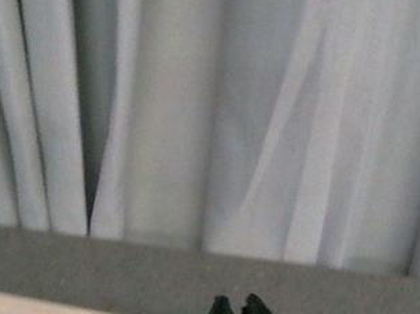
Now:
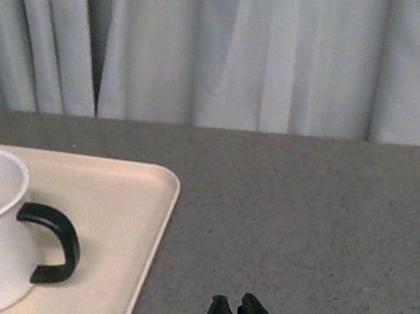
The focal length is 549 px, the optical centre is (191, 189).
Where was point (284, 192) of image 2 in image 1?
out of view
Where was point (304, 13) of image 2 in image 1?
[345, 139]
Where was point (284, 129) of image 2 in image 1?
[313, 258]
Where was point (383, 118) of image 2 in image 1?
out of view
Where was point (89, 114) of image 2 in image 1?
[81, 232]
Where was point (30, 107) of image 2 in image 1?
[11, 221]
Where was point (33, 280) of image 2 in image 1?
out of view
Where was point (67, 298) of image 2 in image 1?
out of view
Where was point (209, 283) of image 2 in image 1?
out of view
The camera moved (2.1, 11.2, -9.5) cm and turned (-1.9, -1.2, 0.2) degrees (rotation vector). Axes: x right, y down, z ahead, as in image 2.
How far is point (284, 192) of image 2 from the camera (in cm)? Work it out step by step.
Match in image 1: out of view, so can't triangulate
Estimated depth ≈ 51.2 cm
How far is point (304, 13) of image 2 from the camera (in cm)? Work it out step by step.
Match in image 1: (345, 139)
Lens distortion: small
Without the rotation = (345, 139) rotated by (1.9, 1.2, -0.2) degrees = (358, 120)
Disparity in y = 120 - 13 = 107 px
Pixels from centre = 120 - 189 = -69 px
Depth = (focal length * move down - pixels from centre * move ahead) / disparity = (549 * 11.2 - (-69) * (-9.5)) / 107 = (6148.8 - 655.5) / 107 = 5493.3 / 107 = 51.3 cm
